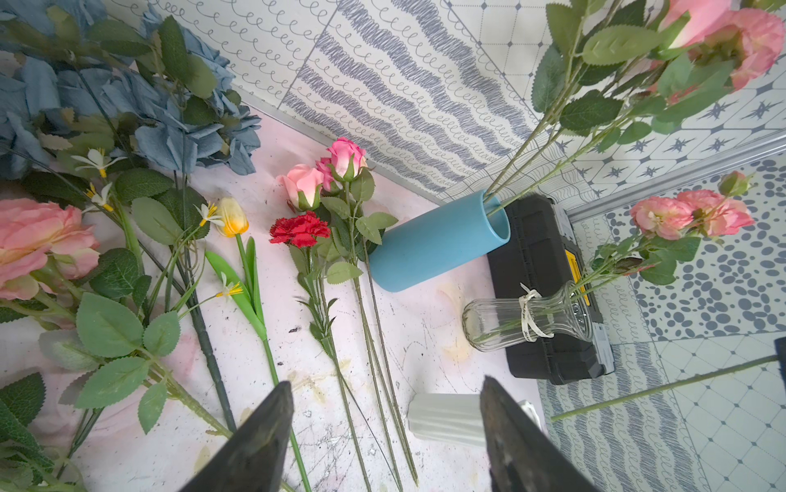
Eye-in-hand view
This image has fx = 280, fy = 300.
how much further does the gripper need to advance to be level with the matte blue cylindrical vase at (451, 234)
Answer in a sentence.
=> The fingertips would draw even with the matte blue cylindrical vase at (451, 234) after a forward move of 258 mm.
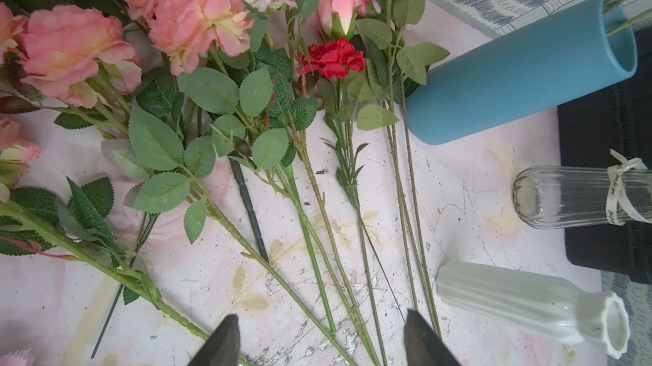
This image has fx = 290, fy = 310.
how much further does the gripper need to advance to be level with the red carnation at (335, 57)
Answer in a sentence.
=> The fingertips would draw even with the red carnation at (335, 57) after a forward move of 253 mm.
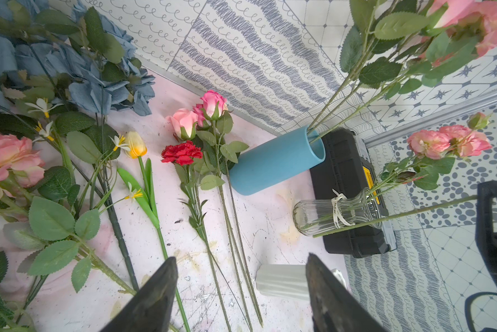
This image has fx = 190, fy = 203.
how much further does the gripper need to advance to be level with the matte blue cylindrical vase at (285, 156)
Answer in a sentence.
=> The fingertips would draw even with the matte blue cylindrical vase at (285, 156) after a forward move of 257 mm.
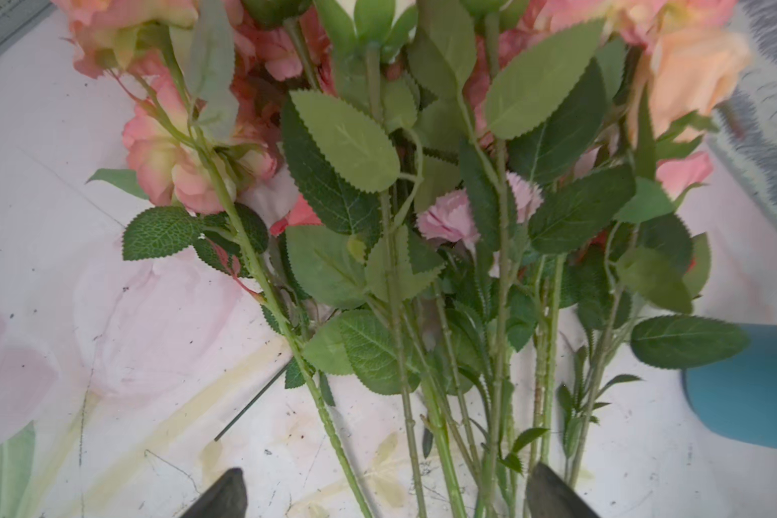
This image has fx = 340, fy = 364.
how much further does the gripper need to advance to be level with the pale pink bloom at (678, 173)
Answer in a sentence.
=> The fingertips would draw even with the pale pink bloom at (678, 173) after a forward move of 217 mm.
